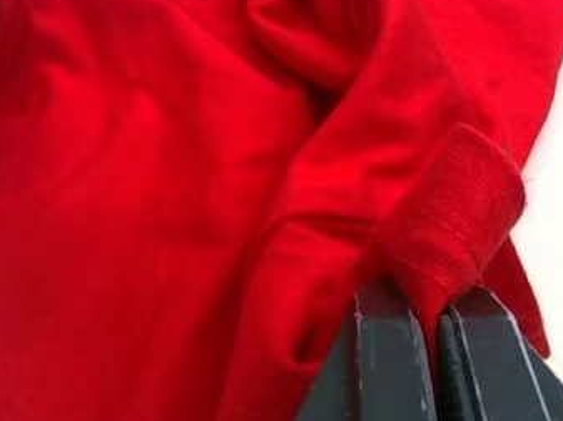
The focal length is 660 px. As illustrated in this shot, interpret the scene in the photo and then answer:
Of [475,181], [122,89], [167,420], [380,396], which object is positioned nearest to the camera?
[380,396]

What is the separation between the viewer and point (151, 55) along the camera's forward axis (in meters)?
0.178

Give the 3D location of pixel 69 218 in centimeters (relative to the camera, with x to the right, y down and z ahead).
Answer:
(-4.7, 0.2, 15.1)

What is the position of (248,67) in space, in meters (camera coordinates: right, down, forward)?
(-0.008, -0.036, 0.170)

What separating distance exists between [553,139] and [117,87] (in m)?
0.122

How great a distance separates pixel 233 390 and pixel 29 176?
0.271 ft

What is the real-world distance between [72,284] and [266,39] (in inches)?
3.08

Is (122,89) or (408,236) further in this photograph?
(122,89)

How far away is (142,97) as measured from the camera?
0.174 m

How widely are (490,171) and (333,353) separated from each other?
3.6cm

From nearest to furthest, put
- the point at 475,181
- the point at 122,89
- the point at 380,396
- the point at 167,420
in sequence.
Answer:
the point at 380,396 < the point at 475,181 < the point at 167,420 < the point at 122,89

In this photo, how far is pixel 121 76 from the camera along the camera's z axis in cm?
17.6

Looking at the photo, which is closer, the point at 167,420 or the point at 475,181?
the point at 475,181

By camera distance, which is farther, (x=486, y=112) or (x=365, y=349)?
(x=486, y=112)

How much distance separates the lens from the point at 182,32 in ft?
0.590

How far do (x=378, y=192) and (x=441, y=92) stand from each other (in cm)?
3.2

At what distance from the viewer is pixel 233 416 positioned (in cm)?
10.0

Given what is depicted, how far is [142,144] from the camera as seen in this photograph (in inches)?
6.51

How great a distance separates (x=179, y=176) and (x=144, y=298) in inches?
1.29

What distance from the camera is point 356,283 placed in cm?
9.1

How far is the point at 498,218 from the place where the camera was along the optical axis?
0.284ft

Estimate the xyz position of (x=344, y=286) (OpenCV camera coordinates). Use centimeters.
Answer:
(1.0, 1.2, 10.6)

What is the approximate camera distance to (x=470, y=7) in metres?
0.208
